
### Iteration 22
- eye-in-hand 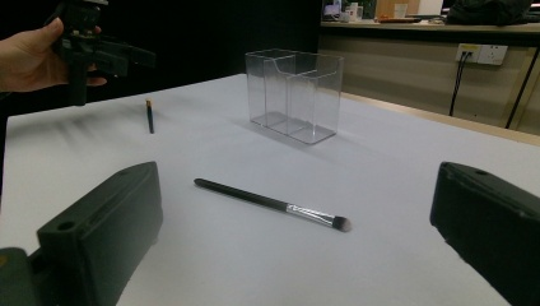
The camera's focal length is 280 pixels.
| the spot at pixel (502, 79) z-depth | 1176 mm. |
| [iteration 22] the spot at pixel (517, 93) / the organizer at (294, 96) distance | 1321 mm. |

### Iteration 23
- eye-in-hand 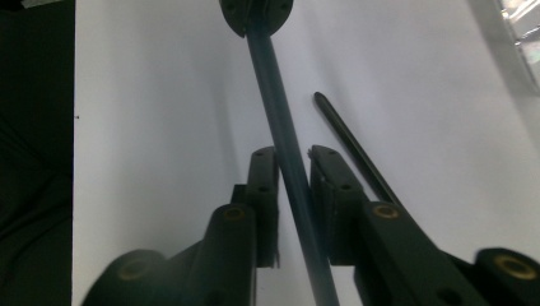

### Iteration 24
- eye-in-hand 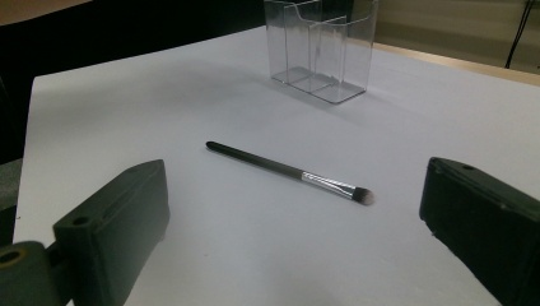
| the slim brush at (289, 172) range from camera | 218 mm. |
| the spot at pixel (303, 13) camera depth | 333 mm. |
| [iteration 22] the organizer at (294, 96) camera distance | 338 mm. |
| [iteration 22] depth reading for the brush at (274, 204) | 241 mm. |

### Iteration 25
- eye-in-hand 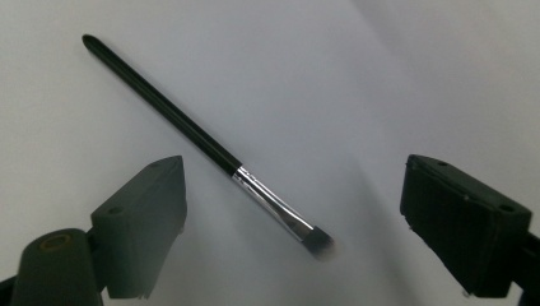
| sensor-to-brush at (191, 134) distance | 124 mm. |
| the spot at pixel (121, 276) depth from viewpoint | 64 mm. |
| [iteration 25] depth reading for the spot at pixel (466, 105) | 132 mm. |

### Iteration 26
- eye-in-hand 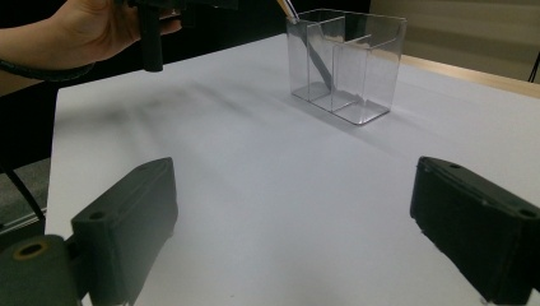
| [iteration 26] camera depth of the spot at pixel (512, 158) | 239 mm. |
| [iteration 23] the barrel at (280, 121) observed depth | 88 mm. |
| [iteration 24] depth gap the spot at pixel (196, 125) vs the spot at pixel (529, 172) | 98 mm. |
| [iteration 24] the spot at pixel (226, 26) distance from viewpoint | 995 mm. |
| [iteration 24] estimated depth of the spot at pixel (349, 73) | 299 mm. |
